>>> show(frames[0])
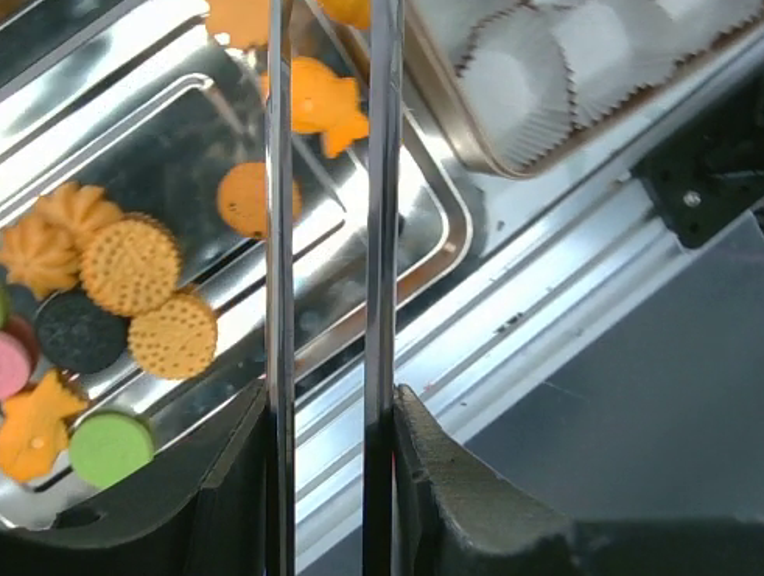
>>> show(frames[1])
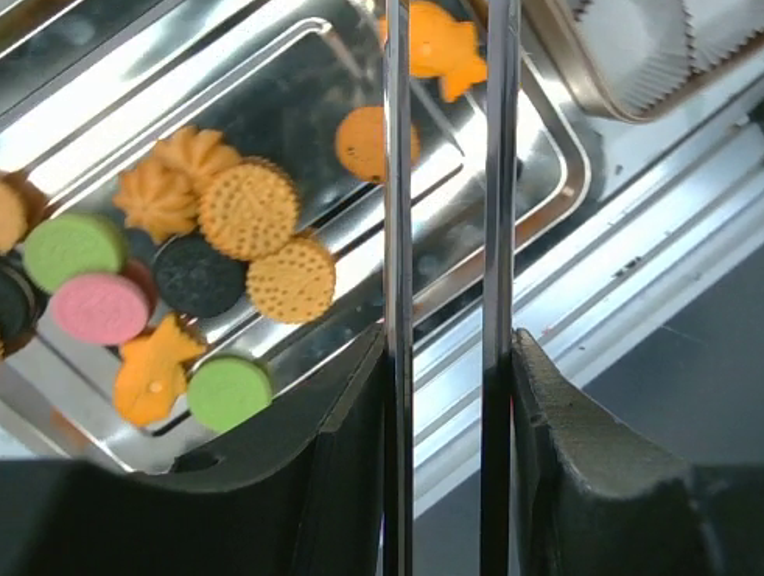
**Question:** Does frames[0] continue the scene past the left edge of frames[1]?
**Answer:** no

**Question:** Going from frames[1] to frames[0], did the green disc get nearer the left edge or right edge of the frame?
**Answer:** left edge

